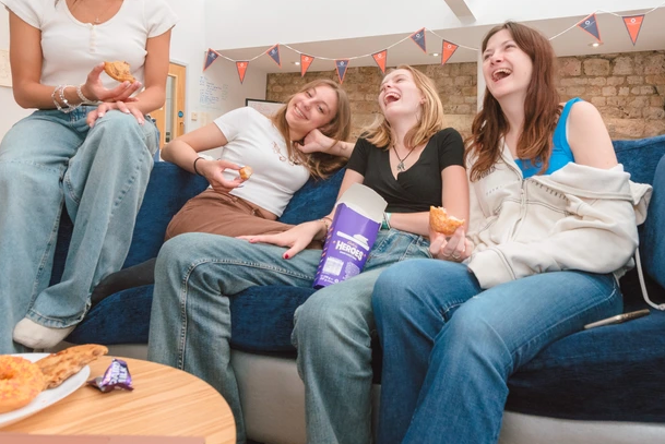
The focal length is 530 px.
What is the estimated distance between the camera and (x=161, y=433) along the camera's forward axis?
670 millimetres

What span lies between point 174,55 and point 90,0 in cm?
571

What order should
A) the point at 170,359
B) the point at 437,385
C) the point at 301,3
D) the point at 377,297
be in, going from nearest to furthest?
the point at 437,385
the point at 377,297
the point at 170,359
the point at 301,3

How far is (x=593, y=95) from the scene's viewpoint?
659cm

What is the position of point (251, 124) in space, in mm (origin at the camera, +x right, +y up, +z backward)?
(-281, 359, -1927)

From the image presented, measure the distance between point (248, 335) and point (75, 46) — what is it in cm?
103

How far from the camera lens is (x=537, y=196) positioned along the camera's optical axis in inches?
51.2

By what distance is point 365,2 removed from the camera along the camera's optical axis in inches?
254

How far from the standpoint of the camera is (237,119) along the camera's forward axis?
6.36 ft

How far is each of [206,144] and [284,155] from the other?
0.31m

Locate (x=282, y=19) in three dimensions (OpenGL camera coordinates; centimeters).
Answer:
(-65, 276, -699)

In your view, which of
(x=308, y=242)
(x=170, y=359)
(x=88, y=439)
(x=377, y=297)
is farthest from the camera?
(x=308, y=242)

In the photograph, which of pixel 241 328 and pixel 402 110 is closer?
pixel 241 328

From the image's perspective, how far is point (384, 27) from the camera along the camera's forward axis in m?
6.33

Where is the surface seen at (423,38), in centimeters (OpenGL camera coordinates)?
(114, 229, -626)

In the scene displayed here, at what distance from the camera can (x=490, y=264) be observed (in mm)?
1206

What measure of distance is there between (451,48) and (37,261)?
5.77m

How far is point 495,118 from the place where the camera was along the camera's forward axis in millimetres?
1523

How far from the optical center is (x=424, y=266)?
1186mm

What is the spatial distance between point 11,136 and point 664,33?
6545 millimetres

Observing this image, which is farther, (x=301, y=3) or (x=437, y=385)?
(x=301, y=3)

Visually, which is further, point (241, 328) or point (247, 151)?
point (247, 151)

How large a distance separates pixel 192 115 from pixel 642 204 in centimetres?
685
